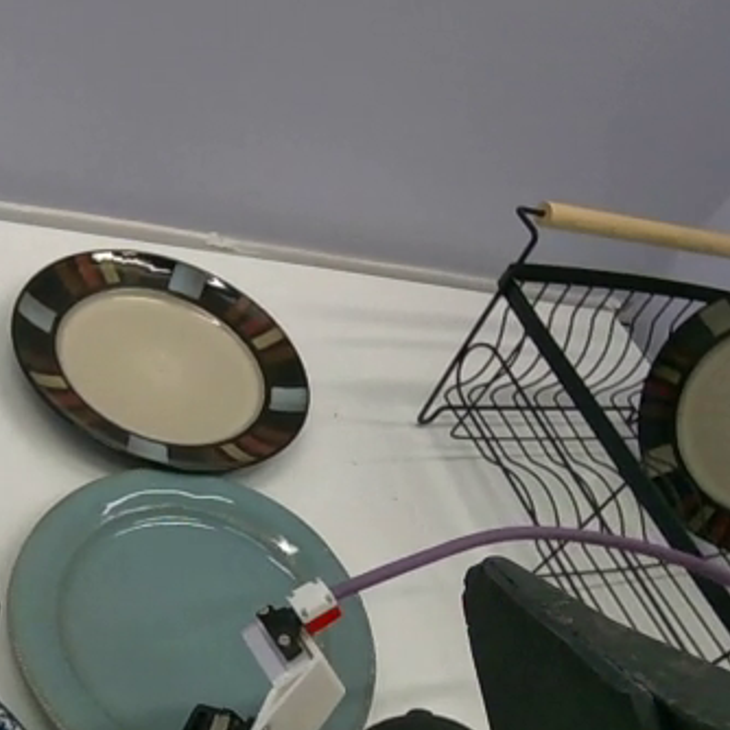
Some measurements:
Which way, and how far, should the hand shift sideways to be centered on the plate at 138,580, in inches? left: 2.7 in
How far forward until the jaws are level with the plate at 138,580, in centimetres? ~19.0 cm
